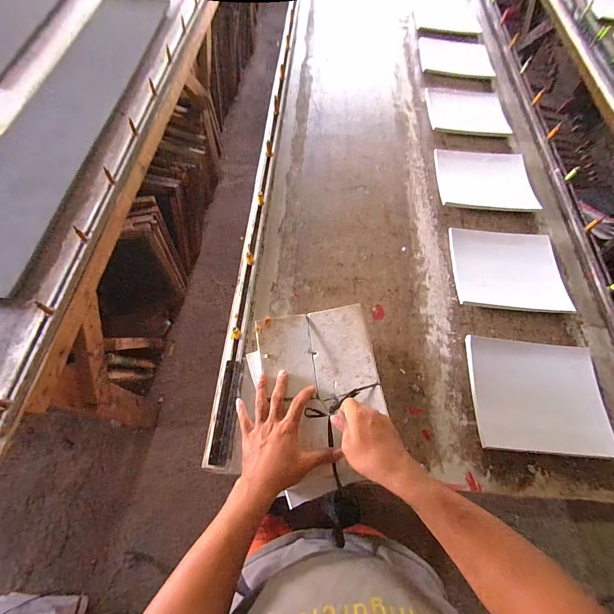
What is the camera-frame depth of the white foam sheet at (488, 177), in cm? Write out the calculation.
Edge pixels: (435, 149), (540, 209)
True span across the view: about 36.4 cm
Span in the image = sqrt((540 - 435)^2 + (209 - 149)^2) = 121 px
Focal length: about 320 px
Depth = focal length * true span / span in the image = 320 * 36.4 / 121 = 96.3 cm
